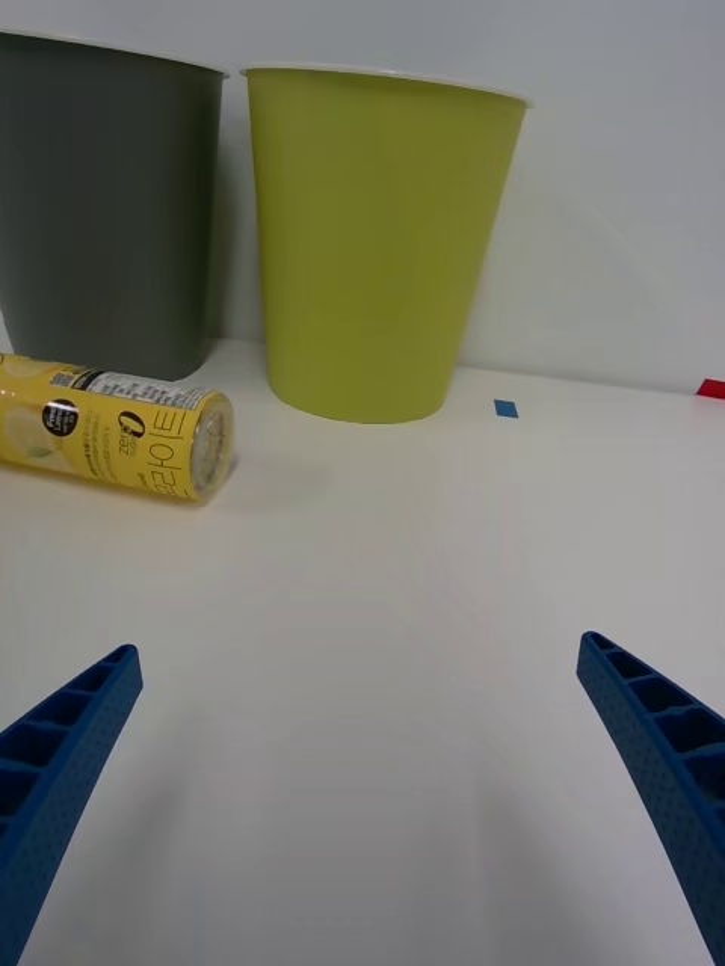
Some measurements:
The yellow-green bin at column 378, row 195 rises 22.3 cm from the table.
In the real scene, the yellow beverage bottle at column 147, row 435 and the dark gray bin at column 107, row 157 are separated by 20.8 cm, point to point.
